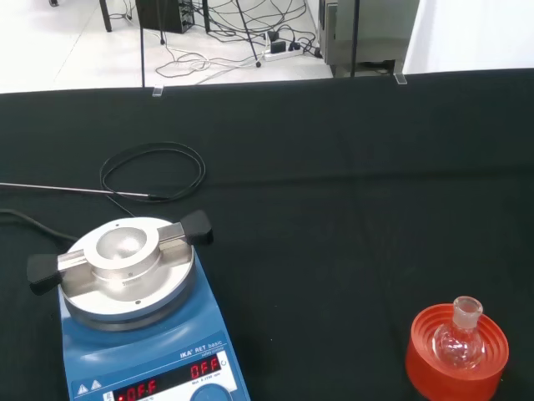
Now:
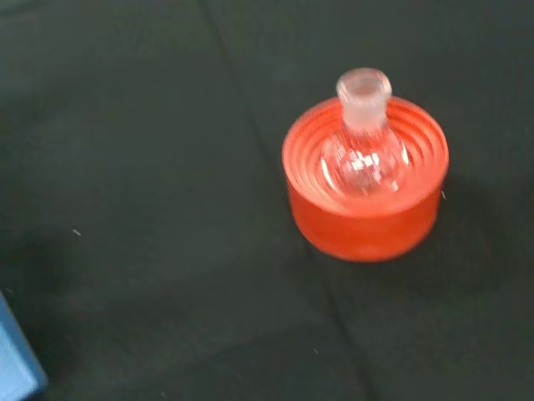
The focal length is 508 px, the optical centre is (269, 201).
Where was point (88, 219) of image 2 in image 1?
[277, 330]
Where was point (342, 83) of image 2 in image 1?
[457, 301]
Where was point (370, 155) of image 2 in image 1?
[463, 344]
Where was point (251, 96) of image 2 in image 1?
[385, 282]
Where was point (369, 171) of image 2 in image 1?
[460, 353]
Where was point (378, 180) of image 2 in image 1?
[464, 360]
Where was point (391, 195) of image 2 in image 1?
[470, 371]
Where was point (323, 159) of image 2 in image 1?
[433, 337]
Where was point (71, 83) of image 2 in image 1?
[273, 242]
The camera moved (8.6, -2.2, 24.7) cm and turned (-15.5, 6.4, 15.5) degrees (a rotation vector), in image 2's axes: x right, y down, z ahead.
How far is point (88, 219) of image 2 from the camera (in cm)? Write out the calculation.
Same point in image 1: (277, 330)
Lens distortion: small
Corrected for the turn = (277, 330) rotated by (15.5, -6.4, -15.5) degrees = (236, 192)
Parallax in x = 236 - 88 = 148 px
Pixels from centre = 236 - 269 = -33 px
Depth = (focal length * move right - pixels from centre * move ahead) / parallax = (508 * 8.6 - (-33) * 24.7) / 148 = (4368.8 - (-815.1)) / 148 = 5183.9 / 148 = 35.0 cm
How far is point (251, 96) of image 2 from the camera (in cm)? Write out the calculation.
Same point in image 1: (385, 282)
Lens distortion: small
Corrected for the turn = (385, 282) rotated by (15.5, -6.4, -15.5) degrees = (326, 119)
Parallax in x = 326 - 251 = 75 px
Pixels from centre = 326 - 269 = 57 px
Depth = (focal length * move right - pixels from centre * move ahead) / parallax = (508 * 8.6 - 57 * 24.7) / 75 = (4368.8 - 1407.9) / 75 = 2960.9 / 75 = 39.5 cm
